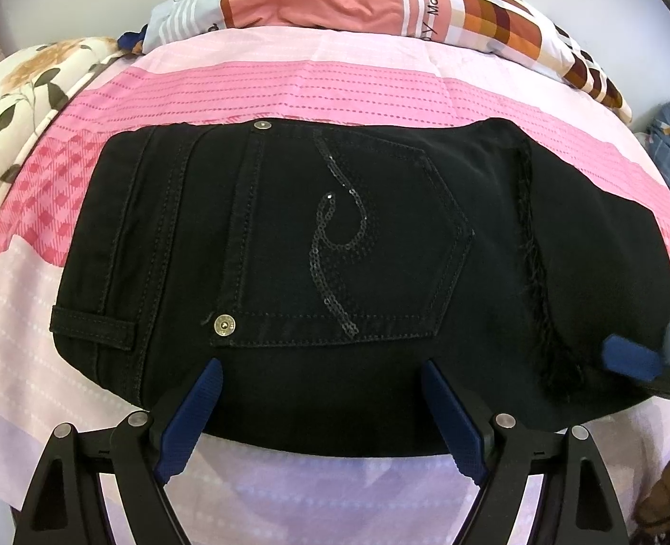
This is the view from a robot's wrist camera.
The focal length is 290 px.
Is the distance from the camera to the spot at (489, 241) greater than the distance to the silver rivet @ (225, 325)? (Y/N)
Y
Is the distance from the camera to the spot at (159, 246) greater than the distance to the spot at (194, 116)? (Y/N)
N
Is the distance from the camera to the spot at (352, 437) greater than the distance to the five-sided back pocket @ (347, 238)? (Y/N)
N
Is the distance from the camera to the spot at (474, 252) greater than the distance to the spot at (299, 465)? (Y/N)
Y
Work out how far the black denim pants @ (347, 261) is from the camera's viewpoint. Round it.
5in
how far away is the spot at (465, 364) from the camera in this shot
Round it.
5in
